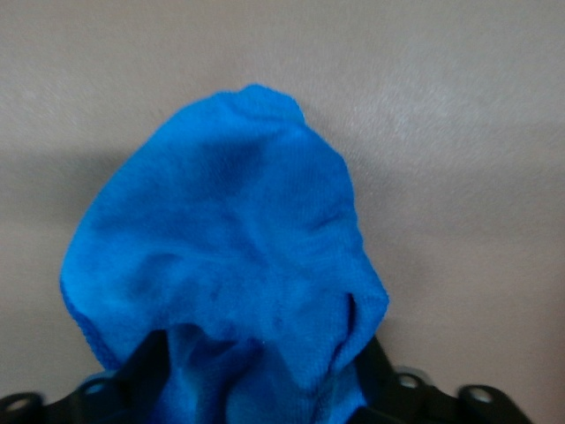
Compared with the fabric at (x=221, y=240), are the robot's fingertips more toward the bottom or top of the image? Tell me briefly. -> The robot's fingertips are nearer the bottom of the image than the fabric at (x=221, y=240).
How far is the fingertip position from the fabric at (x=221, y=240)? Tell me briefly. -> Distance from the claw tips to the fabric at (x=221, y=240) is estimated at 2.4 inches.
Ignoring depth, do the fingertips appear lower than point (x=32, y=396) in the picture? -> No.
